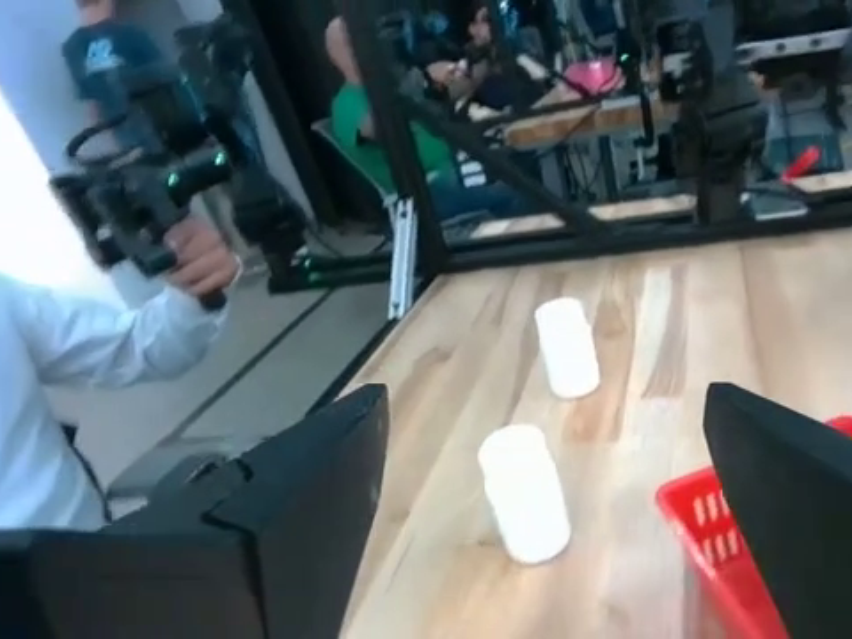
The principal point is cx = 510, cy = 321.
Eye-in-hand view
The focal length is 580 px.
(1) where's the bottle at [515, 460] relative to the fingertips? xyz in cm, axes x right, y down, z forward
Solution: (-0.6, 5.7, 19.4)
